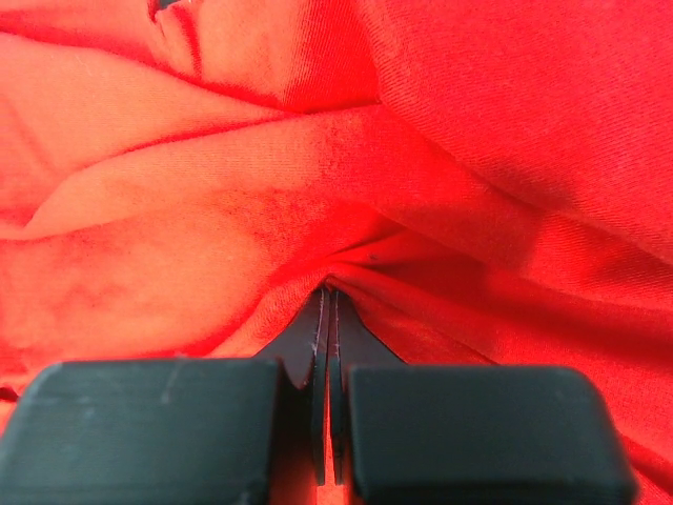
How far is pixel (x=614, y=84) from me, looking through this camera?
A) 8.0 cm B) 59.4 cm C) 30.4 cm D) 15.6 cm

A

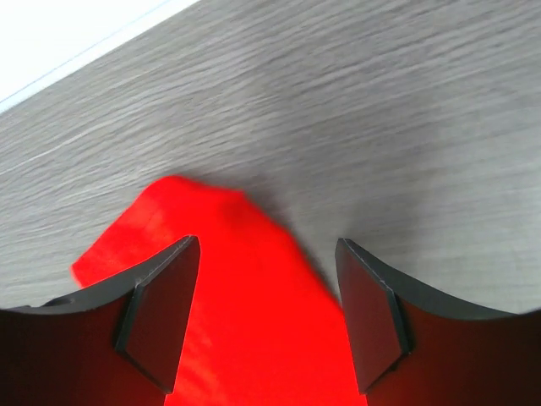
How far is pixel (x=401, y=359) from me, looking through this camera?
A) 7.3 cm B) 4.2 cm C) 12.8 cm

A

